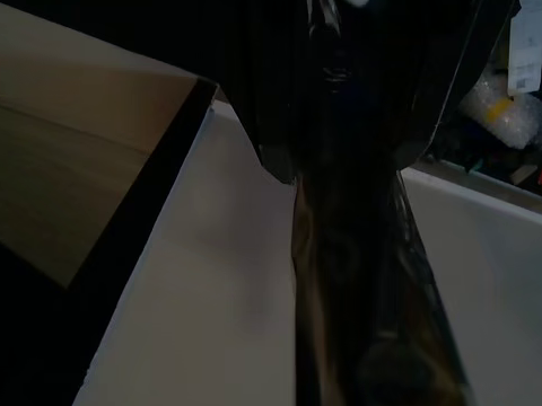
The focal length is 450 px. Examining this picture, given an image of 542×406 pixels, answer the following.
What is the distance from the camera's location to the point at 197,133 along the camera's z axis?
1.773 ft

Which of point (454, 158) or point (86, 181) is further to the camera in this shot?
point (86, 181)

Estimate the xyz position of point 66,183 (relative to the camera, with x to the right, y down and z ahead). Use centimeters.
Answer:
(-39.2, -3.7, 87.7)

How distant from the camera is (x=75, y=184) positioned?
877 millimetres

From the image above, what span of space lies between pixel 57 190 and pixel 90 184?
0.07 m

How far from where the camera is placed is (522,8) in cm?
55.8

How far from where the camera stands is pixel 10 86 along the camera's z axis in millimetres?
792

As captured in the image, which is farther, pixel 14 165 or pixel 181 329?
pixel 14 165

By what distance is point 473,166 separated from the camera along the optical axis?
0.68m

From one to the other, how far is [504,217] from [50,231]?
2.734ft

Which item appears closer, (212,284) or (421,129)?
(421,129)

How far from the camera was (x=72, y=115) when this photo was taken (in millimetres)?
815

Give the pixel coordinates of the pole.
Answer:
(366, 324)

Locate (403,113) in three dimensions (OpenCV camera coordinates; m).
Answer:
(0.022, -0.015, 0.075)

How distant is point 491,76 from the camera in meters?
0.60

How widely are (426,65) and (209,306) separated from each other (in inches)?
11.40

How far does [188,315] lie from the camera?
12.61 inches

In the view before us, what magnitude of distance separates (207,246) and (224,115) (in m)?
0.28
